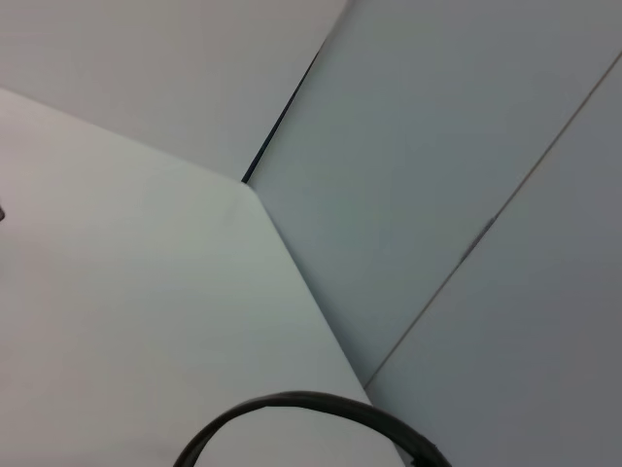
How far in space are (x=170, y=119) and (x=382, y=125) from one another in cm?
28.9

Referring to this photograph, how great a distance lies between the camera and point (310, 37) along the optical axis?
0.79 m

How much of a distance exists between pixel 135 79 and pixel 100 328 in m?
0.40

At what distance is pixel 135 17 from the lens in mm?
692

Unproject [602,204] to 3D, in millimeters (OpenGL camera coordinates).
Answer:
(214, 23, -447)

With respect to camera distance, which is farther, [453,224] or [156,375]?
[453,224]

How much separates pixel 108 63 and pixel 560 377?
59.6 cm

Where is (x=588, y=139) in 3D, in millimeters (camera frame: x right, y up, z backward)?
(214, 75, -470)

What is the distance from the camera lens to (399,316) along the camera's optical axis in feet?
1.90

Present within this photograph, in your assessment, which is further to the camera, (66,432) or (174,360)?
(174,360)

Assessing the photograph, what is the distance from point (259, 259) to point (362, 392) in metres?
0.20

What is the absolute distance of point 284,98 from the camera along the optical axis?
824 mm

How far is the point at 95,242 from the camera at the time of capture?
52.5 centimetres

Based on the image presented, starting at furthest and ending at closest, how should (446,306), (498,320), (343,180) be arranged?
(343,180), (446,306), (498,320)

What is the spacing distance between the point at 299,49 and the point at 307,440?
52.4cm

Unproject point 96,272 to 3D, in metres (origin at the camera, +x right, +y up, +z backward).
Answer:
(-0.182, -0.031, -0.489)

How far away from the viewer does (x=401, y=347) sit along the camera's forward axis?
1.861 ft

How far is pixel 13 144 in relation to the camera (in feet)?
1.93

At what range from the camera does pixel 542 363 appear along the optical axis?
0.45 m

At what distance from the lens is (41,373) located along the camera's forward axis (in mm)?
370

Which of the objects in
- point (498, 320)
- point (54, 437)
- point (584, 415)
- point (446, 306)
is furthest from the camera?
point (446, 306)

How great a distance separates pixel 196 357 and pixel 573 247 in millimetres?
306

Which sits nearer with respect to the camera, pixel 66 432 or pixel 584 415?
pixel 66 432
